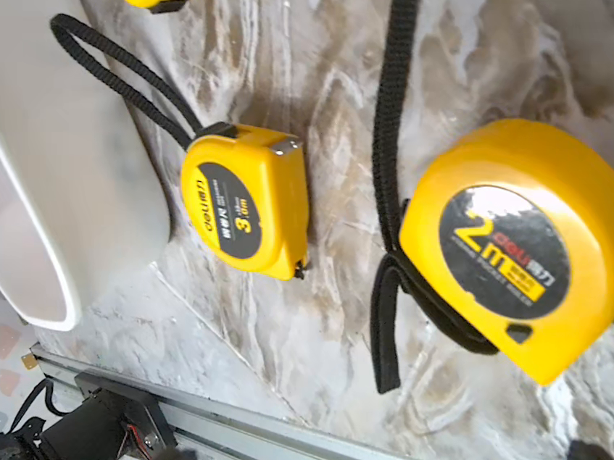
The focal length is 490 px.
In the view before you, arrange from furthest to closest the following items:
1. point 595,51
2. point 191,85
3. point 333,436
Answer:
point 333,436 > point 191,85 > point 595,51

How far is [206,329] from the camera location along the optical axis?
0.33 m

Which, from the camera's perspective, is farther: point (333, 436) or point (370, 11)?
point (333, 436)

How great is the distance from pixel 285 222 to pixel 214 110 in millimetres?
68

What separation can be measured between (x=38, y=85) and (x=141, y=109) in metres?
0.04

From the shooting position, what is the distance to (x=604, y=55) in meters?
0.10

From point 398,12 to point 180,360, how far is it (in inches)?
12.35

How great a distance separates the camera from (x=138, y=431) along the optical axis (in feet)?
1.65

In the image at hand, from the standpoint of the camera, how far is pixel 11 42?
234 millimetres

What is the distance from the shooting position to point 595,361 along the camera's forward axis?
0.14m

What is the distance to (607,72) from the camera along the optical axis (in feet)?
0.34

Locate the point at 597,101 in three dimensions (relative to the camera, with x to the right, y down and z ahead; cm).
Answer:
(7.2, -3.0, 10.9)

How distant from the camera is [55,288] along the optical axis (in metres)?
0.35

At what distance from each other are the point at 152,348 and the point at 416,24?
350 mm

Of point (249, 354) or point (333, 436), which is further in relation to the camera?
point (249, 354)

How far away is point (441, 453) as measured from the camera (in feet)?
0.69

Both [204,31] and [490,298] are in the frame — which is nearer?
[490,298]

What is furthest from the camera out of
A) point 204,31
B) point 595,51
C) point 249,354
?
point 249,354

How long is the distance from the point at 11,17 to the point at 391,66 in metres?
0.18

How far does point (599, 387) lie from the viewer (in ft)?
0.47

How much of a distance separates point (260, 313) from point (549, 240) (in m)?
0.19

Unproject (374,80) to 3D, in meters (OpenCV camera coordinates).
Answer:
(0.023, -0.046, 0.156)

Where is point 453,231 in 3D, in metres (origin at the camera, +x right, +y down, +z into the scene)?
(0.039, 0.000, 0.125)
